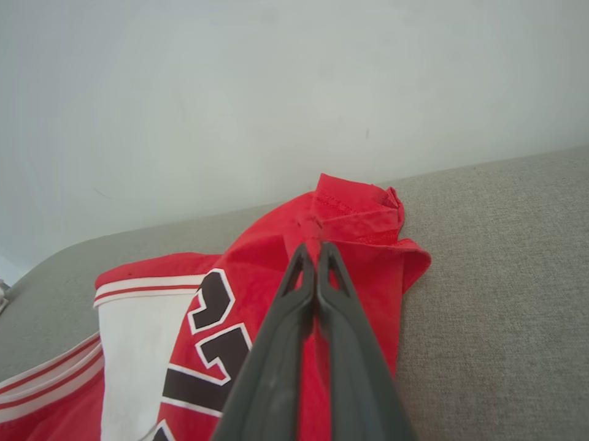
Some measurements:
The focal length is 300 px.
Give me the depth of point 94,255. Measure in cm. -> Estimated at 37 centimeters.
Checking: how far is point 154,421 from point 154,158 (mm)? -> Just about 468 millimeters.
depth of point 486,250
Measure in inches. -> That's 7 inches.
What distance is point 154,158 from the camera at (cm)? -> About 55 centimeters from the camera.
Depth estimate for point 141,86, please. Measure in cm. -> It's roughly 46 centimeters from the lens.
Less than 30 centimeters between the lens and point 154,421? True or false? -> True
